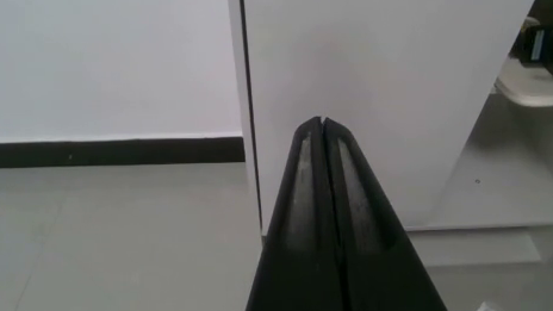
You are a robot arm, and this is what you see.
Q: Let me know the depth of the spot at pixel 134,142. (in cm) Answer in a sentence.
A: From the viewpoint of this photo, the spot at pixel 134,142 is 67.6 centimeters away.
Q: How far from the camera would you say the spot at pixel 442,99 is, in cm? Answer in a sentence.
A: From where the picture was taken, the spot at pixel 442,99 is about 34.1 centimeters away.
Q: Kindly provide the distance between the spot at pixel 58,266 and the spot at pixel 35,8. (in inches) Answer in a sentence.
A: From the spot at pixel 58,266 to the spot at pixel 35,8 it is 15.1 inches.
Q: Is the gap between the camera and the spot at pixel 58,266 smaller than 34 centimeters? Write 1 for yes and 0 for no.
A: 0
